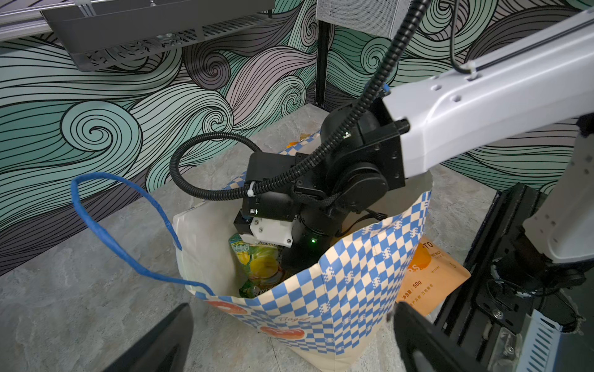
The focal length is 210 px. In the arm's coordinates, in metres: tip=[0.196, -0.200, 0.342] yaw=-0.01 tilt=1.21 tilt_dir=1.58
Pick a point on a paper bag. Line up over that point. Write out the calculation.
Paper bag: pixel (337, 306)
Spot straight below the gripper: below the image
Error right in the image ≈ 0.038 m
Error up in the image ≈ 0.030 m
Image right, in the arm's axes = (cos(yaw), sin(yaw)) = (cos(-0.01), sin(-0.01)) = (1.000, -0.010)
Image up, in the arm's axes = (-sin(yaw), cos(yaw)) = (0.010, 1.000)
Move = error right × image right + error up × image up = 0.038 × (1.000, -0.010) + 0.030 × (0.010, 1.000) = (0.038, 0.030) m
Goal = tip + move = (0.196, -0.200) + (0.038, 0.030) = (0.234, -0.170) m
Distance to move = √(0.038² + 0.030²) = 0.048 m
Lined up already (within 0.02 m)? 0.048 ≥ 0.02, so no
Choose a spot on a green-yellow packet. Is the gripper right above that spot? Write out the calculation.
Green-yellow packet: pixel (260, 263)
Spot straight below the gripper: below the image
Error right in the image ≈ -0.055 m
Error up in the image ≈ 0.117 m
Image right, in the arm's axes = (cos(yaw), sin(yaw)) = (cos(-0.01), sin(-0.01)) = (1.000, -0.010)
Image up, in the arm's axes = (-sin(yaw), cos(yaw)) = (0.010, 1.000)
Move = error right × image right + error up × image up = -0.055 × (1.000, -0.010) + 0.117 × (0.010, 1.000) = (-0.054, 0.118) m
Goal = tip + move = (0.196, -0.200) + (-0.054, 0.118) = (0.142, -0.082) m
Distance to move = √((-0.054)² + 0.118²) = 0.130 m
Lined up (within 0.02 m)? 0.130 ≥ 0.02, so no
